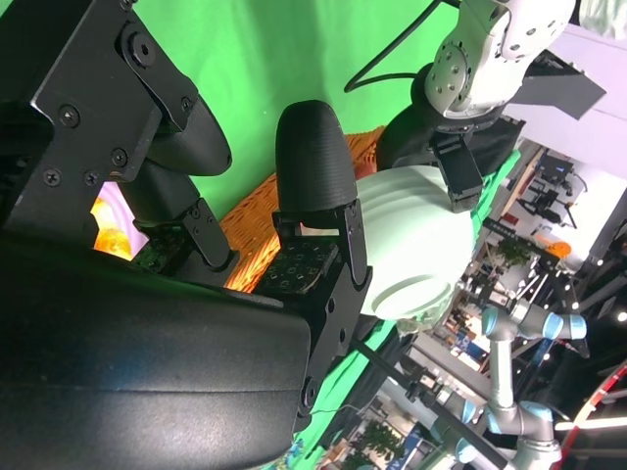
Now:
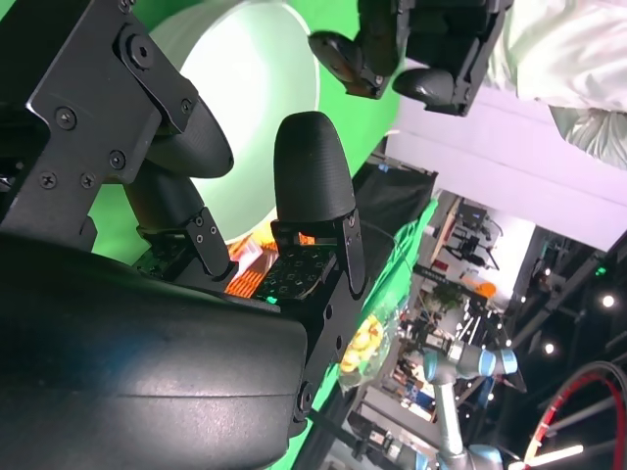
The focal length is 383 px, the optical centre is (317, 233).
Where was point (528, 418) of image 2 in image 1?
[586, 382]
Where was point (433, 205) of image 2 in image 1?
[515, 157]
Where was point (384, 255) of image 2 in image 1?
hidden
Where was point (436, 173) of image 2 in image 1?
[523, 122]
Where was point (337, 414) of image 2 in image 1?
[391, 355]
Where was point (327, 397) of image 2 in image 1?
[384, 339]
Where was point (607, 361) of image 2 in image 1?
out of view
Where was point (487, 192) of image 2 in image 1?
[577, 143]
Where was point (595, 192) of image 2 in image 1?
out of view
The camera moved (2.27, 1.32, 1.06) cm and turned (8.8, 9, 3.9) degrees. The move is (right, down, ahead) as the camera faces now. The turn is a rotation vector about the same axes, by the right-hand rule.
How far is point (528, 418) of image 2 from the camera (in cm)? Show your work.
In image 1: (586, 382)
Lens distortion: small
Corrected for the turn = (586, 382) rotated by (-8.8, -9, -3.9) degrees = (530, 419)
Shift in x = 530 − 528 = 2 px, too small to triangulate
Depth ≈ 484.5 cm
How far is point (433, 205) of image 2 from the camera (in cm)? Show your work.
In image 1: (515, 157)
Lens distortion: small
Corrected for the turn = (515, 157) rotated by (-8.8, -9, -3.9) degrees = (438, 210)
Shift in x = 438 − 433 = 5 px, too small to triangulate
Depth ≈ 135.7 cm
